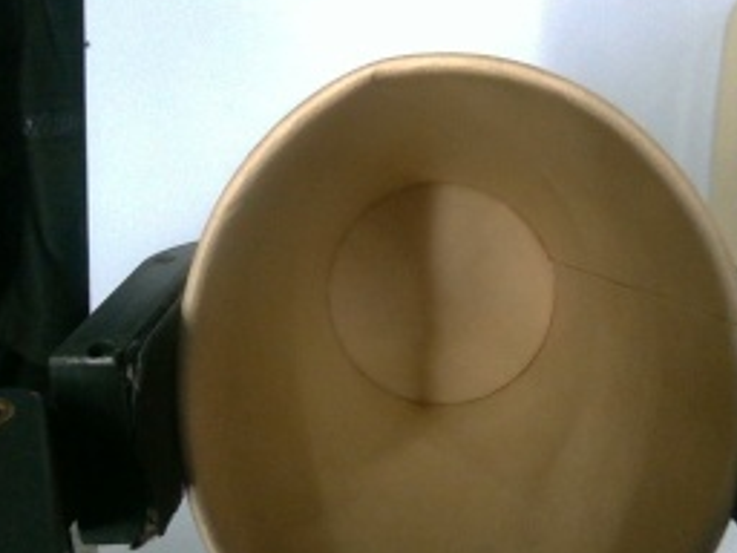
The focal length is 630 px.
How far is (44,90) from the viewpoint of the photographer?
10.27 inches

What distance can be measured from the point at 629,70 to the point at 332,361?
0.192m

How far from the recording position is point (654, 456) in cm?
7.9

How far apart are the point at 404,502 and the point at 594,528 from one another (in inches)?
1.16

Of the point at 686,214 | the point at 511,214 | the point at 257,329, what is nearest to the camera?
the point at 686,214

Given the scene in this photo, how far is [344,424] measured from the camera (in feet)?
0.388

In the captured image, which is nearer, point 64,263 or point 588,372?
point 588,372

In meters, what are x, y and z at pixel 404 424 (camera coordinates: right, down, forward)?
(0.008, 0.033, 0.139)

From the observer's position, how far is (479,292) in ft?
0.484

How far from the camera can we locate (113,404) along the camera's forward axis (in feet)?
0.215

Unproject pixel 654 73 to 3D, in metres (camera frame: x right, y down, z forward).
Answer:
(0.117, -0.083, 0.252)

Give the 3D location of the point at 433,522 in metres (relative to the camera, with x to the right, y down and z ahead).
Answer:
(0.010, 0.037, 0.096)

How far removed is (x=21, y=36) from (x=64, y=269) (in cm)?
10.0

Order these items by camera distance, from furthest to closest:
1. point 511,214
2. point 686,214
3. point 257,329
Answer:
point 511,214 > point 257,329 > point 686,214

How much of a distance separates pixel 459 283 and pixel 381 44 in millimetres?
151

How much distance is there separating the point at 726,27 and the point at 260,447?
256 mm

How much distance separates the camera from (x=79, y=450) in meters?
0.068

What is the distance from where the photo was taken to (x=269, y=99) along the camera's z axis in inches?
10.52

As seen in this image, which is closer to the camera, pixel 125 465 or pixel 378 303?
pixel 125 465

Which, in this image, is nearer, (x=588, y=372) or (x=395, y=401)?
(x=588, y=372)

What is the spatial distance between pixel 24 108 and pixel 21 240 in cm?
5.7

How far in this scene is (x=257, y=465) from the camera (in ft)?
0.269

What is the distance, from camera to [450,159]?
106 millimetres
